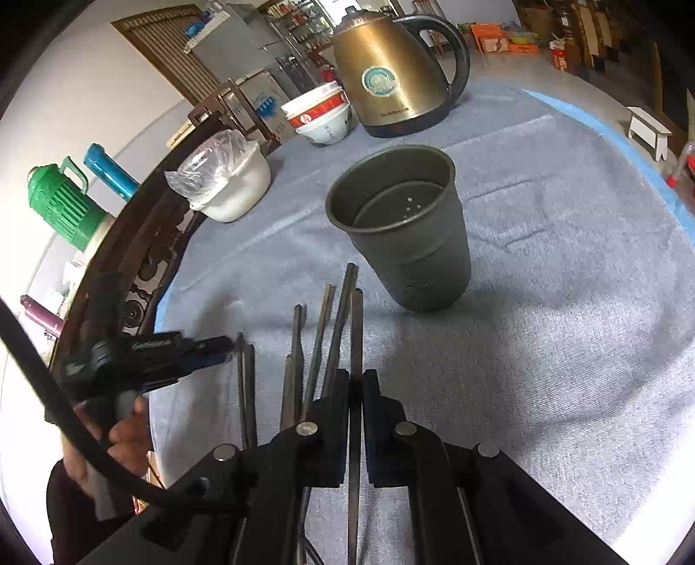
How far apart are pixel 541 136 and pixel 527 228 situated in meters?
0.179

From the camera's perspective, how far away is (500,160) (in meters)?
0.241

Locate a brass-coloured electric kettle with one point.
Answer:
(390, 73)

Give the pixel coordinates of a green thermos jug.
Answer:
[60, 204]

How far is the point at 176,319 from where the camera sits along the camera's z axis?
403 millimetres

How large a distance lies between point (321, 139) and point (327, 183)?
0.439 feet

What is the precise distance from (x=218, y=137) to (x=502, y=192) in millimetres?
452

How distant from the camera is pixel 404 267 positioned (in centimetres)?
15.5

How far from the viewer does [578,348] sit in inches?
5.24

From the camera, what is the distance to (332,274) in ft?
0.891

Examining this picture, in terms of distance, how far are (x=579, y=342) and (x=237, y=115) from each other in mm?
1762

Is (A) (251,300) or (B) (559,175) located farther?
(A) (251,300)

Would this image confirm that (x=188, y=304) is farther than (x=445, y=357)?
Yes

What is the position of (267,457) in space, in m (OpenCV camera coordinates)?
(-0.024, 0.043, 0.064)

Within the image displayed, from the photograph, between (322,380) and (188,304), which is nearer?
(322,380)

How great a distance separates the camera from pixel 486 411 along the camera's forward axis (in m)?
0.150

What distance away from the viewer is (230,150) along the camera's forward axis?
375mm

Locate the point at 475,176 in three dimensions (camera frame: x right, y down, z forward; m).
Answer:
(0.135, -0.143, 0.246)

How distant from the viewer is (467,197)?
237mm
